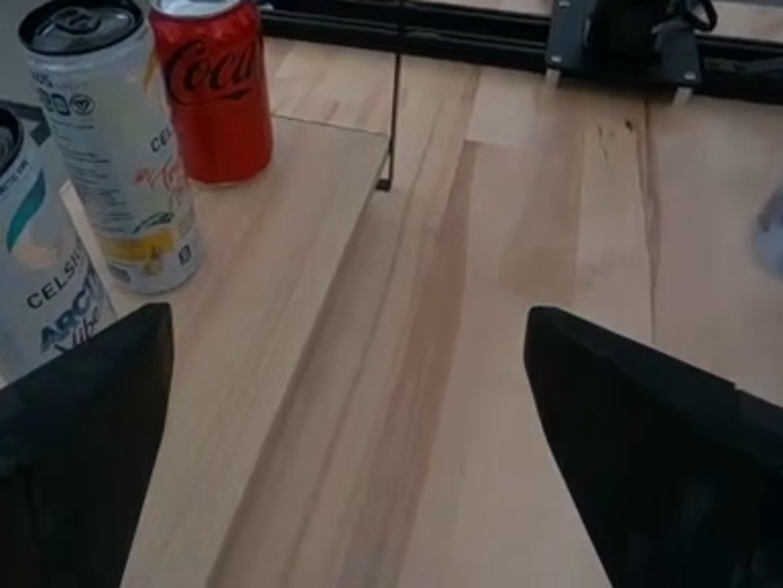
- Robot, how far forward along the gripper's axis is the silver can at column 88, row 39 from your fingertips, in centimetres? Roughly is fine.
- Something like 19cm.
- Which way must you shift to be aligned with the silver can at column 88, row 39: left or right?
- Confirmed: left.
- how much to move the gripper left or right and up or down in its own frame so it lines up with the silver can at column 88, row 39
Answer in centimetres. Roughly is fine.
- Go 10cm to the left and 4cm up.
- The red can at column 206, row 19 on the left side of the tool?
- yes
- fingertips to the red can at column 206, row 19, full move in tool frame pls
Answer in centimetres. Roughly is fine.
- Move 7cm to the left, 4cm up and 27cm forward.
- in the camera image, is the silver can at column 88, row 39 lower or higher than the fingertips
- The silver can at column 88, row 39 is higher in the camera image.
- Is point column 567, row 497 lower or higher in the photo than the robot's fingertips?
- Point column 567, row 497 is lower in the photo.
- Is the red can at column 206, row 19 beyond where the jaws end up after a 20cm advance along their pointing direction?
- yes
